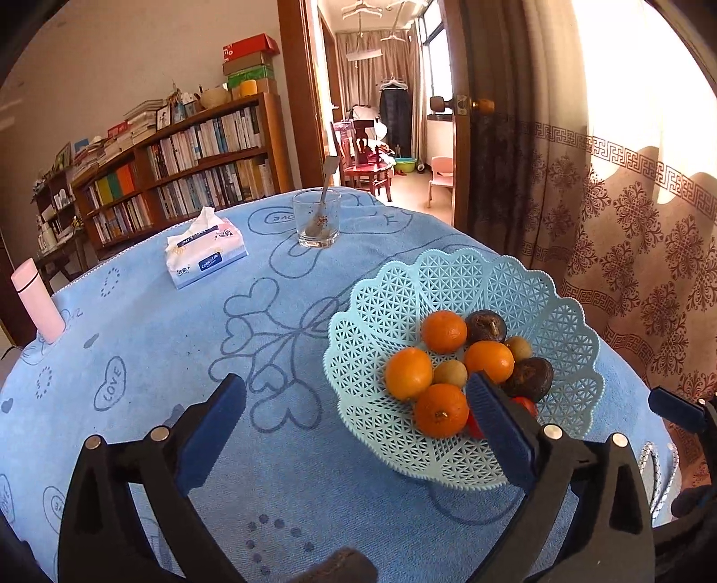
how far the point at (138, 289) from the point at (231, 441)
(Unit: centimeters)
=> 34.7 centimeters.
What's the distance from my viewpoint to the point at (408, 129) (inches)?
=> 152.0 inches.
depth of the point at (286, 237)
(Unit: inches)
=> 17.5 inches.
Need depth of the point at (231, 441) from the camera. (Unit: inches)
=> 7.2 inches.
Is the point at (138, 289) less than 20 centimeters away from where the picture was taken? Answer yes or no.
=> No.
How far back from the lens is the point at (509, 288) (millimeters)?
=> 237 millimeters.
